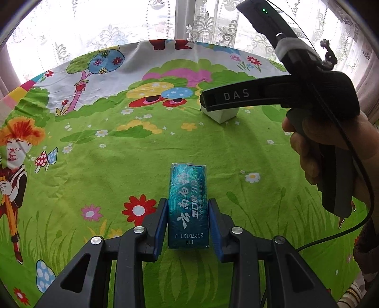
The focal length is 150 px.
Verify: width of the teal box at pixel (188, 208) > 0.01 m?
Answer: yep
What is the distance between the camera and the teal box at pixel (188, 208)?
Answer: Roughly 0.107 m.
